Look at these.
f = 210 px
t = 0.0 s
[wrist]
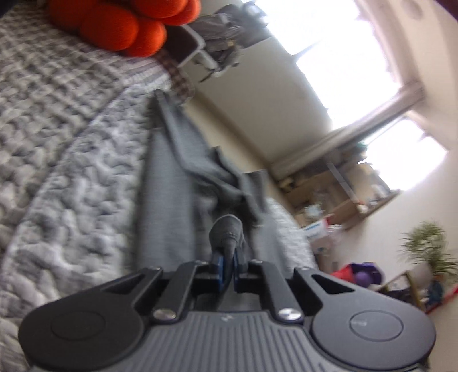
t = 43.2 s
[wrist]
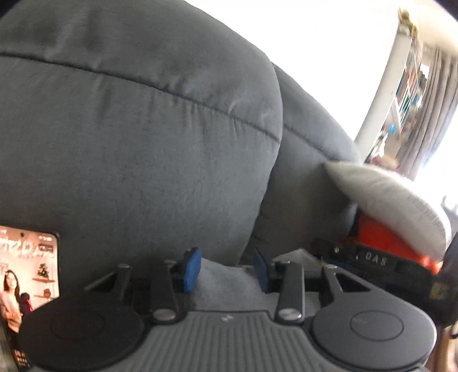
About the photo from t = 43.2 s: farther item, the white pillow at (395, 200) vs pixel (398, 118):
pixel (398, 118)
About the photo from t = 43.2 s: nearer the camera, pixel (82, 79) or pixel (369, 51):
pixel (82, 79)
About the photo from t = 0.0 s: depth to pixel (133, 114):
0.25 m
